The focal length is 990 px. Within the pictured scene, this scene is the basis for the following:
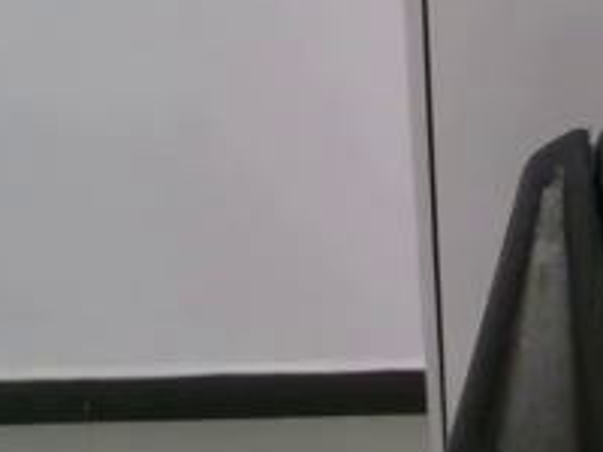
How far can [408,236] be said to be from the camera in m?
1.002

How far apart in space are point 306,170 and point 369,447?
1.192 feet

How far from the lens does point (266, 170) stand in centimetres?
96.4

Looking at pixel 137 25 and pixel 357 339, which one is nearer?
pixel 137 25

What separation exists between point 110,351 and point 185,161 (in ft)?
0.952

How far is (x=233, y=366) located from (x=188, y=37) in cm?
42.3

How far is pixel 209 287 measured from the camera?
42.49 inches

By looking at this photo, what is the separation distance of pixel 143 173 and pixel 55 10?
0.573ft

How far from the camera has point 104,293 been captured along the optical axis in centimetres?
109.7

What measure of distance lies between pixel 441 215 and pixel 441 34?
124mm

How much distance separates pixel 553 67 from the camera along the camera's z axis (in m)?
0.523

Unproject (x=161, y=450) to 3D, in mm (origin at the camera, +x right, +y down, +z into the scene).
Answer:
(-150, 253, 1185)

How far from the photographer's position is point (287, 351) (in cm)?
113.4

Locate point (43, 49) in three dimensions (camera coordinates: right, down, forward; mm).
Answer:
(-212, -151, 906)

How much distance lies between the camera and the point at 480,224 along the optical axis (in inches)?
23.50

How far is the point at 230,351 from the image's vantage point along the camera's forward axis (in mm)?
1142

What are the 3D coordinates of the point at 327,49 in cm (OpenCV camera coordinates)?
(2.5, -15.2, 86.8)

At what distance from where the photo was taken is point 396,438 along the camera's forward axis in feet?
3.755

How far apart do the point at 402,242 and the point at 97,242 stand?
11.86 inches
